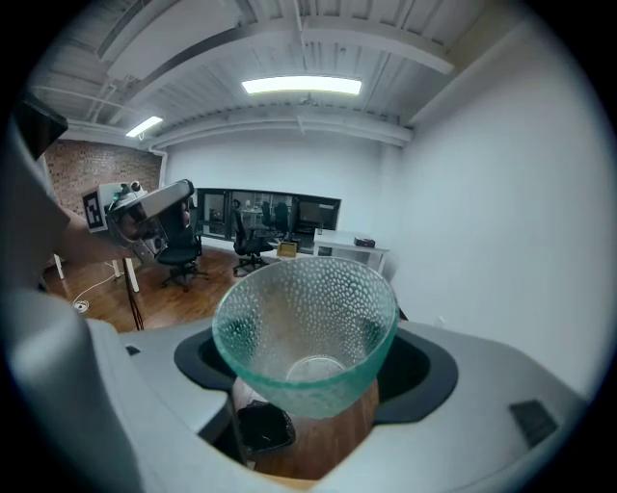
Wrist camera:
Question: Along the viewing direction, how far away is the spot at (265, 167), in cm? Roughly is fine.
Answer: 263cm

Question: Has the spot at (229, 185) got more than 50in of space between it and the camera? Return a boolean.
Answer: True

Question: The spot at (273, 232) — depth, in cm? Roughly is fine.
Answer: 320cm

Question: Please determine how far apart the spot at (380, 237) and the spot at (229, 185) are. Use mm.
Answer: 3204mm

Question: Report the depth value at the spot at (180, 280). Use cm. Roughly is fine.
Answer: 166cm

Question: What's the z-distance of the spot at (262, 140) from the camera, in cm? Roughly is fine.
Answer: 248cm

